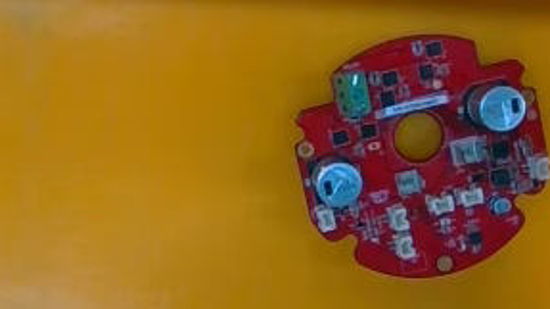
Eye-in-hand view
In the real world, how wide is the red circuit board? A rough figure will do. It's about 90 mm across.
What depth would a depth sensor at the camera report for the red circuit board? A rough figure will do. The depth is 276 mm.
